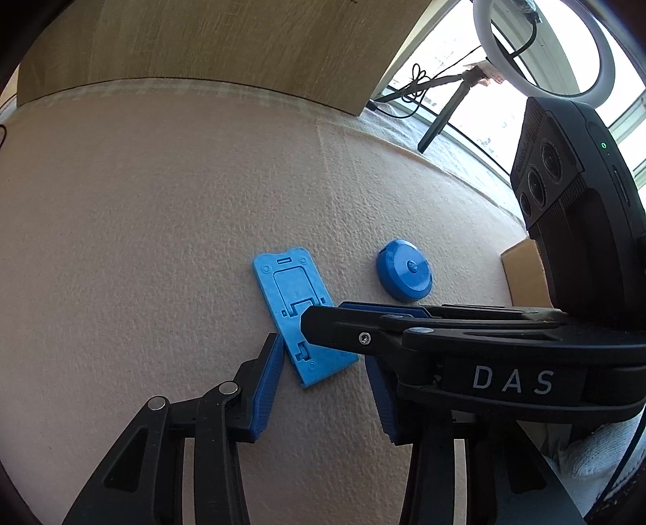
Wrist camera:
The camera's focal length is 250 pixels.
Can you tell how far the spot at (388, 465) is from the camera in centimeters? Leave out the unit.
12.2
Has the spot at (437, 265) got more than 12 cm of space between it and the camera? Reply YES or NO.
YES
What is the distance between the spot at (226, 166) and the spot at (388, 465), measured point to point in centimeters? Leave out the unit.
23.6
